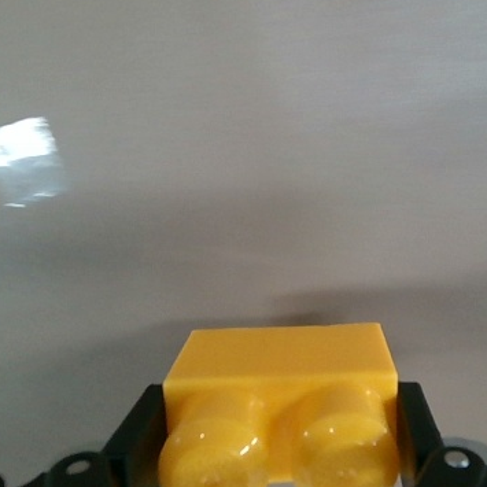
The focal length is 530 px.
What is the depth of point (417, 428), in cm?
12.8
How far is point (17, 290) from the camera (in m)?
0.207
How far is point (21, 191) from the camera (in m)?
0.203
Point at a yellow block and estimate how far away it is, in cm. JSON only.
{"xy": [269, 404], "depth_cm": 13.7}
